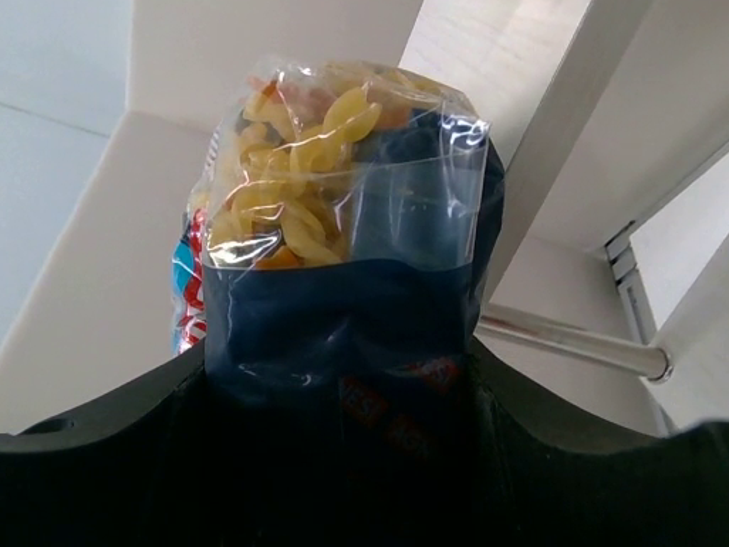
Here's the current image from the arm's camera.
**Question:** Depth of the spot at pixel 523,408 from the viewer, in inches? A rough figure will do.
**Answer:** Around 3 in

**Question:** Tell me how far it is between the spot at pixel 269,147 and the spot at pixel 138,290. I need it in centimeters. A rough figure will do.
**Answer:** Around 39 cm

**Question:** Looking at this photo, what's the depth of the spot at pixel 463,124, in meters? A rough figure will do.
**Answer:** Around 0.10 m

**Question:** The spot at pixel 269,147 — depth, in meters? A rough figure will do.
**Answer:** Around 0.10 m

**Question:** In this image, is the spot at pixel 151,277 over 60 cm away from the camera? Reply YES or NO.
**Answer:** NO

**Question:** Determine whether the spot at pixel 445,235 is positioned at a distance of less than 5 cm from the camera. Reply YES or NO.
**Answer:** NO

